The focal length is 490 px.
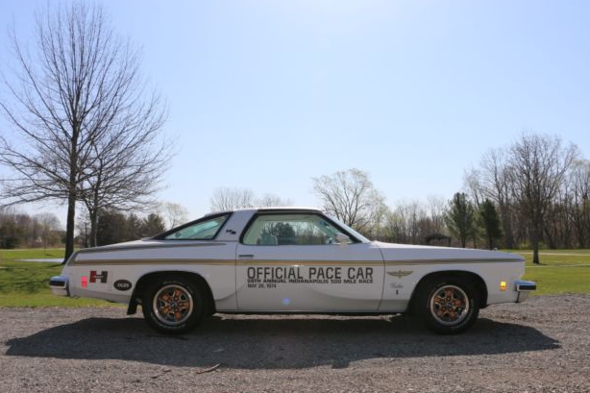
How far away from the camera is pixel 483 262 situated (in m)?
5.78

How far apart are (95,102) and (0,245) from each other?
204 ft

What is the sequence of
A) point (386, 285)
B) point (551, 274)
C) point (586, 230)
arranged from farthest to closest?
point (586, 230), point (551, 274), point (386, 285)

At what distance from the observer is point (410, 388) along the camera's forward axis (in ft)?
12.0

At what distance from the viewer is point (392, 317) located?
688cm

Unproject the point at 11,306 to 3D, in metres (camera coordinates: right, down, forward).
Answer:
(-4.86, 1.87, 8.31)

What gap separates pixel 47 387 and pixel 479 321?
5.27 metres

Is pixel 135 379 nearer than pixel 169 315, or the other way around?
pixel 135 379

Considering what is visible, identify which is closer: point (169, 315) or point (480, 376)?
point (480, 376)

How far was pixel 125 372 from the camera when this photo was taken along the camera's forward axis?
162 inches

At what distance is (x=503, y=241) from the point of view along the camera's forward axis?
72.8 metres

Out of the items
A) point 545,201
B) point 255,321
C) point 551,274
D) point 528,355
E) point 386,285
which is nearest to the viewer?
point 528,355

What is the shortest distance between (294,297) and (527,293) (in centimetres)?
282

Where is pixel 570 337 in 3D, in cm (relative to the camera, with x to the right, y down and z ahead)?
(309, 159, 545)

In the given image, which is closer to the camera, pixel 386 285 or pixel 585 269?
pixel 386 285

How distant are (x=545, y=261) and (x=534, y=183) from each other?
19.8 feet

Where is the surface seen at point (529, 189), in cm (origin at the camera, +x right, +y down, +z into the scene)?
(1637, -46, 3378)

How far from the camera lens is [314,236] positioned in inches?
233

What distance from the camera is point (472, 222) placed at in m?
65.2

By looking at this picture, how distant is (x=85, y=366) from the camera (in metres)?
4.27

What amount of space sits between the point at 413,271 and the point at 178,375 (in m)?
2.91

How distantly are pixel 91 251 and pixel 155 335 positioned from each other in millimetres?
1323

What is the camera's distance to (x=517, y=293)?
580cm
